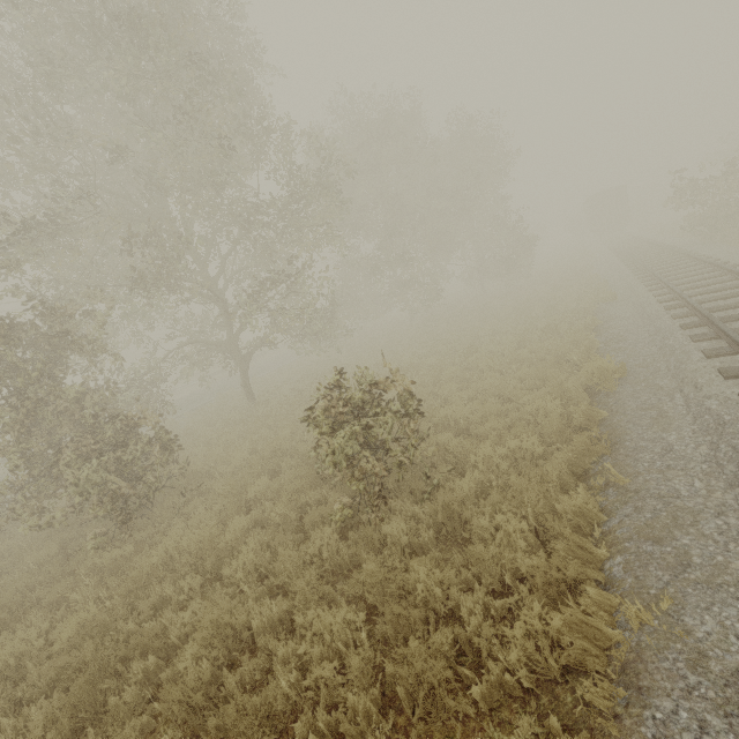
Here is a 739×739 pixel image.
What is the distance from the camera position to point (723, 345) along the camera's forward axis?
6.94 meters

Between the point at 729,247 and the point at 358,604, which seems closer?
the point at 358,604

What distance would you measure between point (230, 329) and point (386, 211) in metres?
12.7

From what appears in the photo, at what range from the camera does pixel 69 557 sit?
28.1 feet

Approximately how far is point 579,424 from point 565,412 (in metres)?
0.73

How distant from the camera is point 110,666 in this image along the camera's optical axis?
474 cm

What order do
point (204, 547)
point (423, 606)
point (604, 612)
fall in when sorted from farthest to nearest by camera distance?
point (204, 547) → point (423, 606) → point (604, 612)

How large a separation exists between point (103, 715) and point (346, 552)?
3.09 metres

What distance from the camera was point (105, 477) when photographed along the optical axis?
7754mm

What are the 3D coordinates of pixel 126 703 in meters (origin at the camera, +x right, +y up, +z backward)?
(-2.73, -3.75, -4.15)

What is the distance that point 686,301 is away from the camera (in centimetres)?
987

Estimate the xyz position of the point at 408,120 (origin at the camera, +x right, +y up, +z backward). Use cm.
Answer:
(235, 1511, -2244)

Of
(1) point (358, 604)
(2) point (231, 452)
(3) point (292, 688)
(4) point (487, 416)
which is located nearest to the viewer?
(3) point (292, 688)

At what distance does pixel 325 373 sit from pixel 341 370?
10.7m

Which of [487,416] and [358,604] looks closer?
[358,604]

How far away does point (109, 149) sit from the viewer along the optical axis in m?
9.91

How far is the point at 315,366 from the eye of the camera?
2127cm

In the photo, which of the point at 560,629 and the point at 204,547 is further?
the point at 204,547

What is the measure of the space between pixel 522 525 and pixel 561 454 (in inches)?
68.5

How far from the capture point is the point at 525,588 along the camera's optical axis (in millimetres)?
3863

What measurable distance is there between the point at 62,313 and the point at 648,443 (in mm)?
12141

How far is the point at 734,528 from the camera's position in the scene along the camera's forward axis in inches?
139

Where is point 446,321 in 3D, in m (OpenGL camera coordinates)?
(4.24, 2.65, -20.42)
